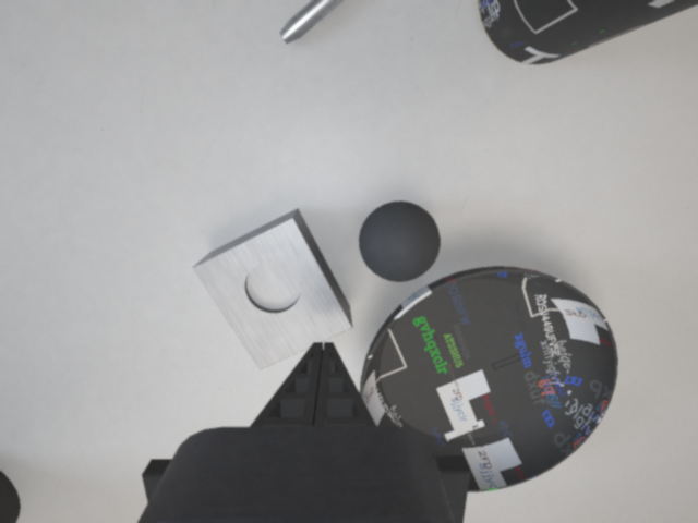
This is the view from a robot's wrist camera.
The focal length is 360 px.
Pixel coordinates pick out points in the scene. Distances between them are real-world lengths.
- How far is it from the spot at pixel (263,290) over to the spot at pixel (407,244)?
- around 0.08 m
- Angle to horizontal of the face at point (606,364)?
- around 81°
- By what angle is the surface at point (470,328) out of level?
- around 0°
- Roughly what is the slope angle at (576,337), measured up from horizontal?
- around 52°
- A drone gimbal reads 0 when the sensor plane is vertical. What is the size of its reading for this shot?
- around 73°
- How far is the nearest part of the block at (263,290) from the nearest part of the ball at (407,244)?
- around 0.02 m
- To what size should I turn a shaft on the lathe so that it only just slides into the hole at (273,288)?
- around 0.03 m
